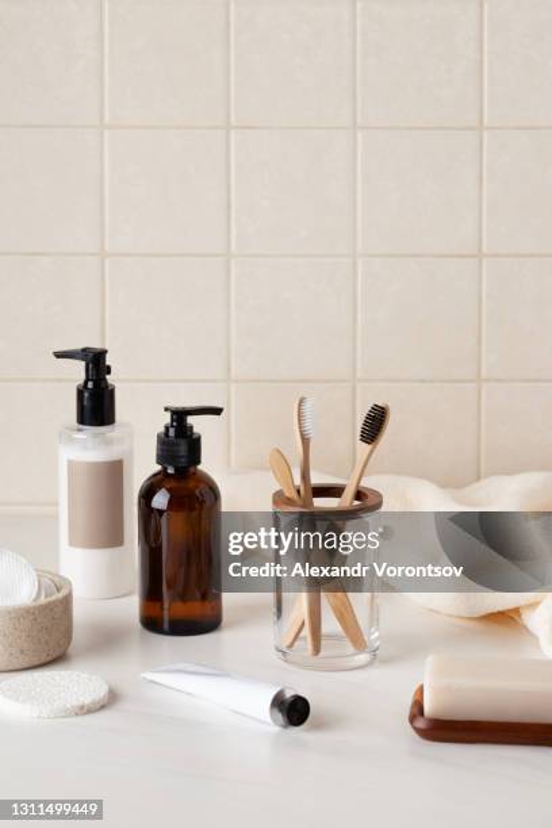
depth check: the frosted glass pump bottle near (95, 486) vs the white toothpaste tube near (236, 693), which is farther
The frosted glass pump bottle
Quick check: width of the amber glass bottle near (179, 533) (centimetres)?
5.5 centimetres
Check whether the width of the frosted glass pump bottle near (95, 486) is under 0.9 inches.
Nope
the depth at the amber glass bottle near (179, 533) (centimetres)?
122.9 centimetres
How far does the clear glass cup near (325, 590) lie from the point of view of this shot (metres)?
1.173 metres
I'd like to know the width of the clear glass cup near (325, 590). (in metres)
0.067 metres
